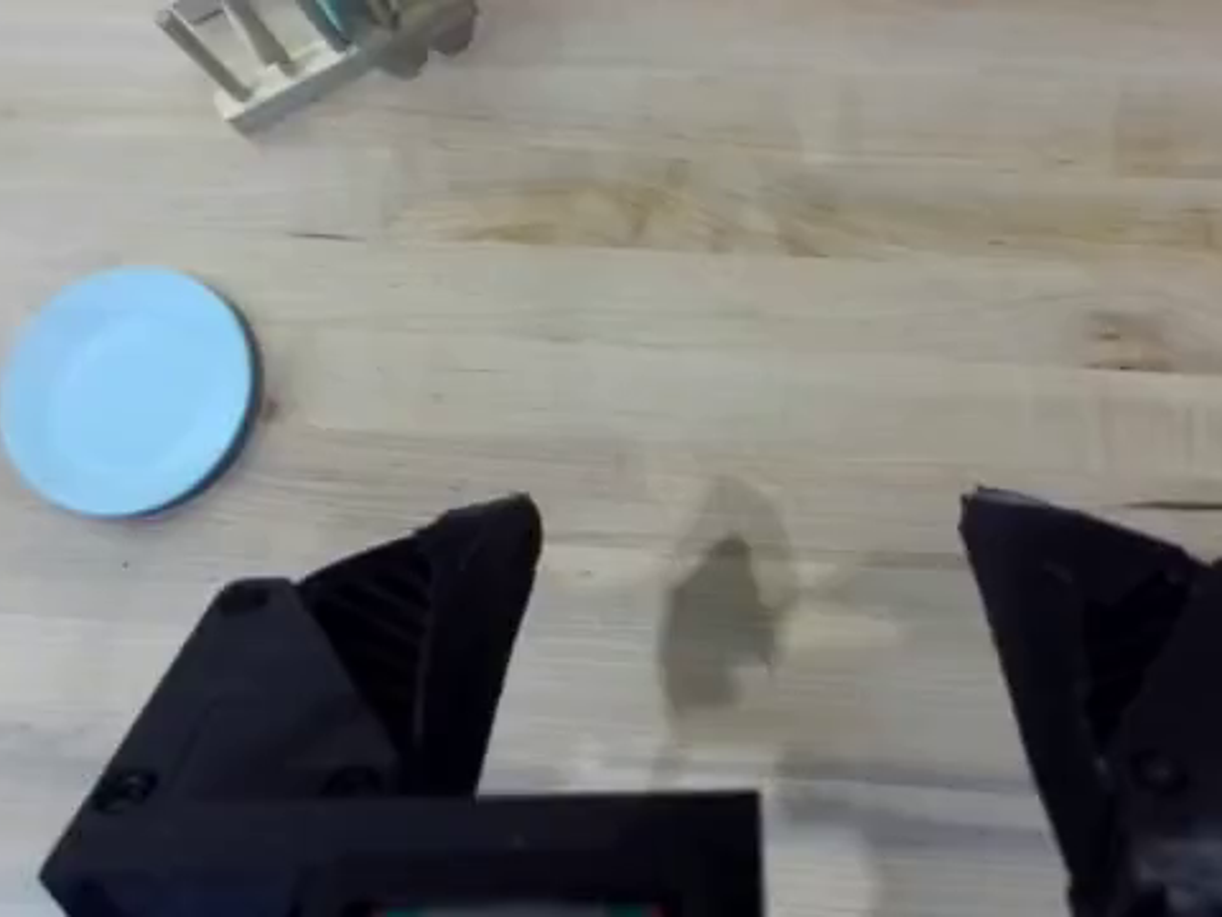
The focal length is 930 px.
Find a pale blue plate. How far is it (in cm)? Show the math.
Pixel: (131, 373)
Edges: (1, 392), (255, 392)
Apparent size = 255 - 1 = 254 px
Physical size ≈ 12.1 cm
Depth = focal length · physical size / apparent size = 930 · 12.1 / 254 = 44.3 cm
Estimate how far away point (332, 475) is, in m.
0.41
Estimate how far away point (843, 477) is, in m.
0.40
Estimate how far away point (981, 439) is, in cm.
40.1
